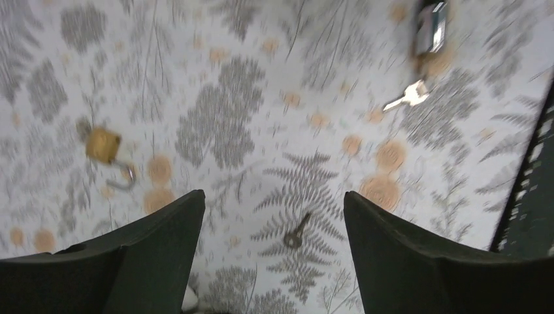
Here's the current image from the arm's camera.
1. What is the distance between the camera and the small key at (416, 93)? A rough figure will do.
Roughly 28 centimetres
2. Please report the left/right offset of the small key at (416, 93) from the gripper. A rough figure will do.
Right 14 centimetres
